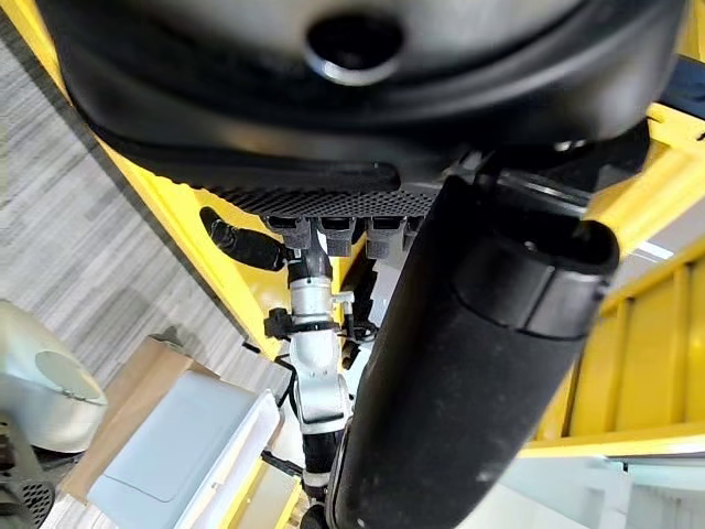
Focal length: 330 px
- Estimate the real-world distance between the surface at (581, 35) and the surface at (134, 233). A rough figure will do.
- Roughly 125 cm
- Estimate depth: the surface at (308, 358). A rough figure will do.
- Roughly 42 cm
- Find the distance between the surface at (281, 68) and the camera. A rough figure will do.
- Roughly 5 cm
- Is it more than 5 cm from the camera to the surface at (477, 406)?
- Yes
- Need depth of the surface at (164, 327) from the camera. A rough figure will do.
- Roughly 133 cm
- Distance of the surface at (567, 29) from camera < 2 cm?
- No
